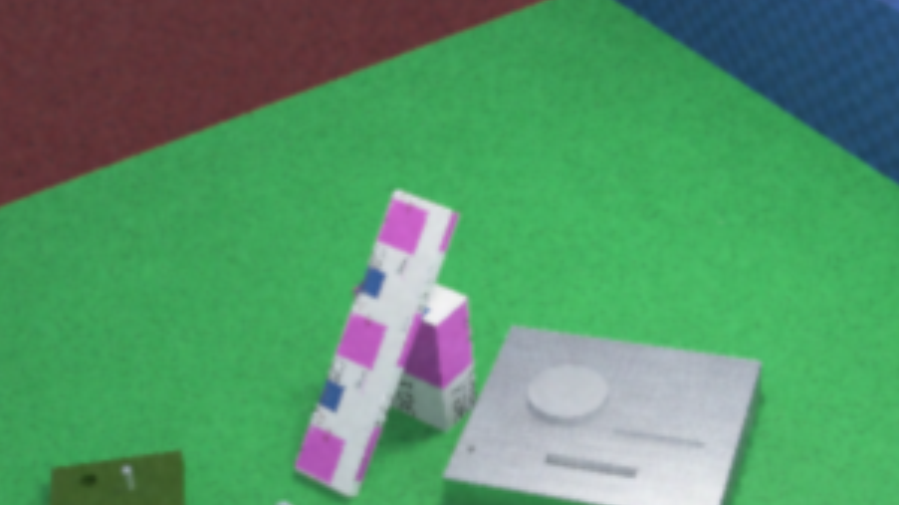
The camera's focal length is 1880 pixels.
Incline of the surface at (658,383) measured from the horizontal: 0 degrees
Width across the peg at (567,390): 2.0 in
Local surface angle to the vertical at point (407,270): 41 degrees
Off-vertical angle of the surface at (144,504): 88 degrees
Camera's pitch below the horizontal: 36 degrees
